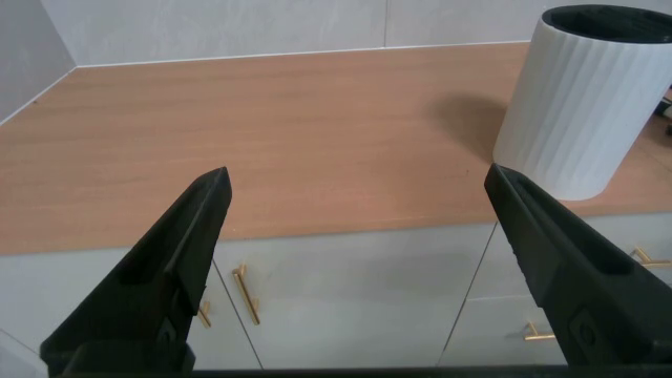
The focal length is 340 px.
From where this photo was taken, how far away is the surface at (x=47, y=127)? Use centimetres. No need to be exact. Roughly 61 centimetres.
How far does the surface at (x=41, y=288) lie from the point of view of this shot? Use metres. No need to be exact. 0.46 metres from the camera.
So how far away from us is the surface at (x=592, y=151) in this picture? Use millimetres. About 379 millimetres from the camera.
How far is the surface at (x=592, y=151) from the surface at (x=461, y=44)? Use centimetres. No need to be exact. I'd say 60 centimetres.
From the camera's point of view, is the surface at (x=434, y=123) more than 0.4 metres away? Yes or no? yes
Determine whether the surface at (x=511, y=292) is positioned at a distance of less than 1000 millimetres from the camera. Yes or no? yes
